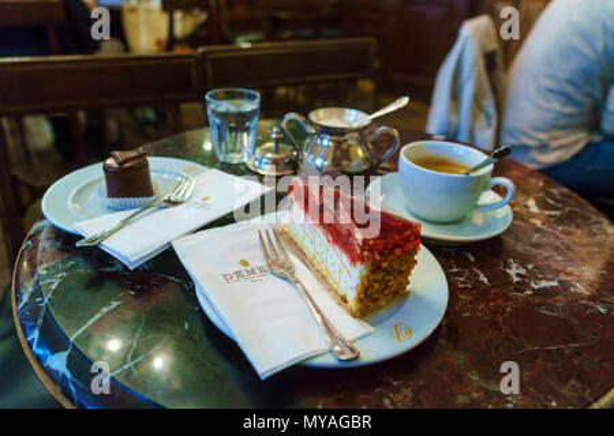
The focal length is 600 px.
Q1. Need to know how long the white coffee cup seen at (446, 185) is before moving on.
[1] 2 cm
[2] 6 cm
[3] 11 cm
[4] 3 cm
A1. 3

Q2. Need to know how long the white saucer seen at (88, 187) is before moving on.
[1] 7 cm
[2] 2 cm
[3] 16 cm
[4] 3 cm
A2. 3

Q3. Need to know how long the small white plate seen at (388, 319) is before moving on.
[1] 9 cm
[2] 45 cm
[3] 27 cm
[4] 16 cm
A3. 4

